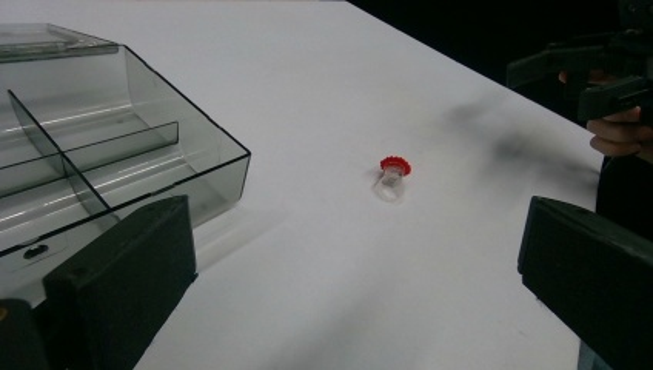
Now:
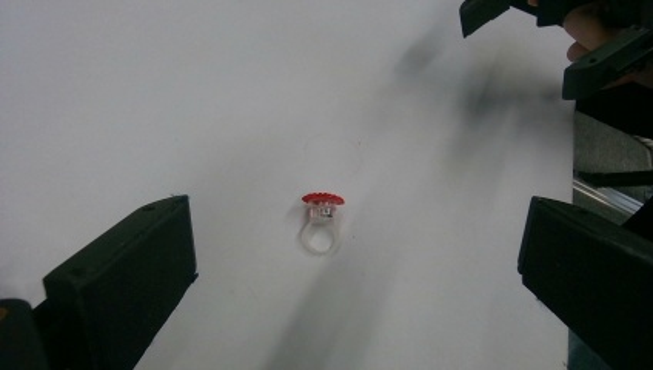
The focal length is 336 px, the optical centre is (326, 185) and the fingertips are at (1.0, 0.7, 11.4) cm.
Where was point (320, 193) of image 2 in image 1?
[396, 157]
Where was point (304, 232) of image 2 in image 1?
[376, 186]
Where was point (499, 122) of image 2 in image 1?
[524, 168]
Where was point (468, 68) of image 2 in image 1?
[505, 131]
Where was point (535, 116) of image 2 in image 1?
[557, 175]
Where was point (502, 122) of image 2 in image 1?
[527, 169]
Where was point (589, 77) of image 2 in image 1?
[598, 101]
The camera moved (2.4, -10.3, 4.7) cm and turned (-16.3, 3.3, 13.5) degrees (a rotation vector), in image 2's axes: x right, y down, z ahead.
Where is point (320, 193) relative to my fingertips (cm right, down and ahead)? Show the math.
Match in image 1: (396, 157)
Lens distortion: small
Without the rotation = (396, 157) rotated by (16.3, -3.3, -13.5) degrees = (360, 42)
Disparity in y = 42 - 193 = -151 px
Pixels from centre = 42 - 185 = -143 px
Depth = (focal length * move down - pixels from centre * move ahead) / disparity = (336 * (-10.3) - (-143) * 4.7) / (-151) = (-3460.8 - (-672.1)) / (-151) = -2788.7 / (-151) = 18.5 cm
Right of the camera = (x - centre x) * depth / focal length = (320 - 326) * 18.5 / 336 = -0.3 cm
Down from the camera = (y - centre y) * depth / focal length = (193 - 185) * 18.5 / 336 = 0.4 cm
Offset = (right, down, depth) - fingertips = (-0.3, 0.4, 18.5) - (1.0, 0.7, 11.4) = (-1.3, -0.3, 7.1) cm
Between the fingers? no
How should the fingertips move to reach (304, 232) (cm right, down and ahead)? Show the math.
Match in image 1: (376, 186)
Lens distortion: small
Without the rotation = (376, 186) rotated by (16.3, -3.3, -13.5) degrees = (345, 79)
Disparity in y = 79 - 232 = -153 px
Pixels from centre = 79 - 185 = -106 px
Depth = (focal length * move down - pixels from centre * move ahead) / disparity = (336 * (-10.3) - (-106) * 4.7) / (-153) = (-3460.8 - (-498.2)) / (-153) = -2962.6 / (-153) = 19.4 cm
Right of the camera = (x - centre x) * depth / focal length = (304 - 326) * 19.4 / 336 = -1.3 cm
Down from the camera = (y - centre y) * depth / focal length = (232 - 185) * 19.4 / 336 = 2.7 cm
Offset = (right, down, depth) - fingertips = (-1.3, 2.7, 19.4) - (1.0, 0.7, 11.4) = (-2.3, 2.0, 8.0) cm
Between the fingers? no
